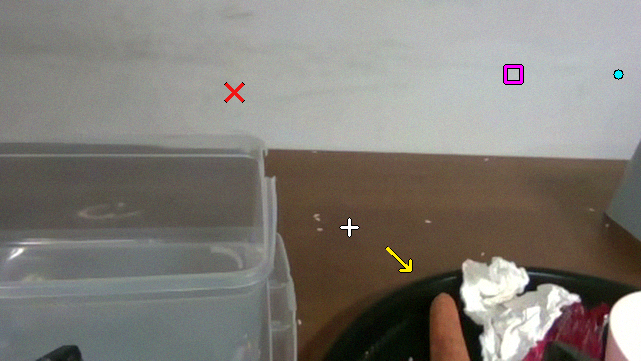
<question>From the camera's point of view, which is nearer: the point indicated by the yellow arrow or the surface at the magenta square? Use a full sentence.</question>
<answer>Out of the point indicated by the yellow arrow and the surface at the magenta square, closest to the camera is the point indicated by the yellow arrow.</answer>
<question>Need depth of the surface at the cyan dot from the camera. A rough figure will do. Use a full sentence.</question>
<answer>The surface at the cyan dot sits 619 mm from the camera.</answer>
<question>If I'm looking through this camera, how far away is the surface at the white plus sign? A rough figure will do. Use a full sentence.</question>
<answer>Measured from the camera, the surface at the white plus sign is 468 mm away.</answer>
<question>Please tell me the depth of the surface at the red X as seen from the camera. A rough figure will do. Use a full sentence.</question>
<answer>The distance from the camera to the surface at the red X is 600 mm.</answer>
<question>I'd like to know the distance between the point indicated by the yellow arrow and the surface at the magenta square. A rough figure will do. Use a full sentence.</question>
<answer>A straight line from the point indicated by the yellow arrow to the surface at the magenta square would be 342 mm long.</answer>
